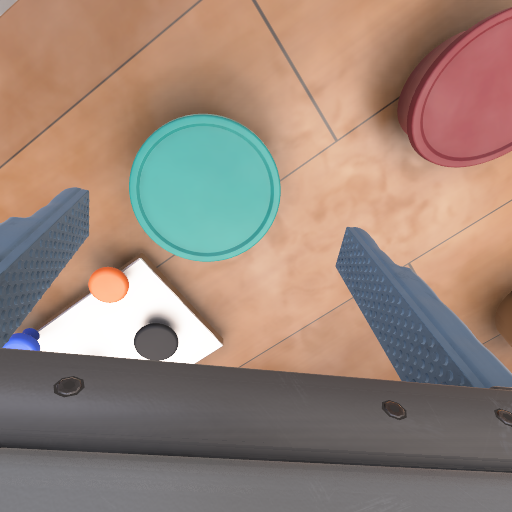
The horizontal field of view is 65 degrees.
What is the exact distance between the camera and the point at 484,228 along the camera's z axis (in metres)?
0.376

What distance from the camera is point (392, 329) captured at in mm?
150

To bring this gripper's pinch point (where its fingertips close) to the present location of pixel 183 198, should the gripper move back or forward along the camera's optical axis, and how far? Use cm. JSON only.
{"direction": "forward", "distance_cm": 7.3}

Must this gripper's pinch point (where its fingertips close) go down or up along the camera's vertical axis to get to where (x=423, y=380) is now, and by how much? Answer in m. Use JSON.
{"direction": "down", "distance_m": 0.052}

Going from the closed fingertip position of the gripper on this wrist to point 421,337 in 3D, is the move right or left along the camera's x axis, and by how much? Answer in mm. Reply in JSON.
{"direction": "right", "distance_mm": 72}

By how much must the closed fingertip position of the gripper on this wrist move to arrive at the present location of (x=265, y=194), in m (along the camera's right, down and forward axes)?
(0.025, -0.030, 0.077)

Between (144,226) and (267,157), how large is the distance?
3.88 inches

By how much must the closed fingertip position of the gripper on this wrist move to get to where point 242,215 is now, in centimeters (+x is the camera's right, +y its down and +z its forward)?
(0.8, -1.6, 8.2)

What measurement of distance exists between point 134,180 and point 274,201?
96 mm

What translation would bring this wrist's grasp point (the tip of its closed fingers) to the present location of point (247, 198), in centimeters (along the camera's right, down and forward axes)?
(1.2, -2.7, 7.7)

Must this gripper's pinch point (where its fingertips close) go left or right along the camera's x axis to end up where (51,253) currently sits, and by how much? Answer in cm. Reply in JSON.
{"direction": "left", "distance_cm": 5.9}

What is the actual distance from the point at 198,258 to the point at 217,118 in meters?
0.100

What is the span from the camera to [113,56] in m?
0.292

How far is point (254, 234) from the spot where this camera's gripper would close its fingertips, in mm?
90

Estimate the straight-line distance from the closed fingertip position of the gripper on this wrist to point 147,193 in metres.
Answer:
0.094

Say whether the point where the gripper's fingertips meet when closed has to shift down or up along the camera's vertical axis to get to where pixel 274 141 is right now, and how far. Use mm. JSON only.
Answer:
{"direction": "up", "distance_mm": 80}

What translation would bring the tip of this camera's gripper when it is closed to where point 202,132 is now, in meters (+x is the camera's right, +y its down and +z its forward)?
(-0.017, -0.067, 0.056)

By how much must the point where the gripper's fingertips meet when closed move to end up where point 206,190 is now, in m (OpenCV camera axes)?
(-0.016, -0.032, 0.072)

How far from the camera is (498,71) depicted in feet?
0.876

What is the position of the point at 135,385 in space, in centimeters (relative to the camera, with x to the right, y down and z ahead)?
(-2.1, 2.3, 7.0)
